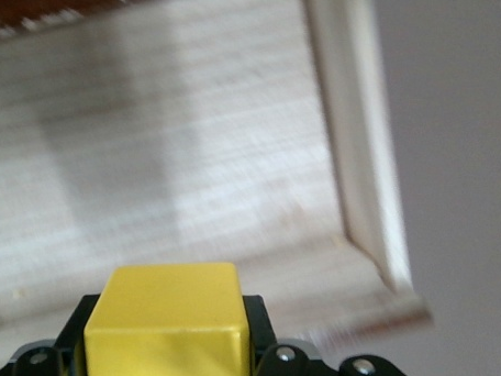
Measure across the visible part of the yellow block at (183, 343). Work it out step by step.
Physical span ≈ 4.8 cm
Edges: (86, 347), (248, 341)
Span in pixels = √((248 − 86)² + (347 − 341)²) = 162 px
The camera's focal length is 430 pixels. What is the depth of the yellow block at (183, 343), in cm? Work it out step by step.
Distance from the camera = focal length × physical span ÷ span in pixels = 430 × 4.8 ÷ 162 = 12.7 cm
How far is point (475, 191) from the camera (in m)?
0.379
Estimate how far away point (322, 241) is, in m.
0.276
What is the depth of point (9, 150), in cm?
25.1
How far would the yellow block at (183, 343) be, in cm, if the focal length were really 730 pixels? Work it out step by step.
Distance from the camera = focal length × physical span ÷ span in pixels = 730 × 4.8 ÷ 162 = 21.6 cm
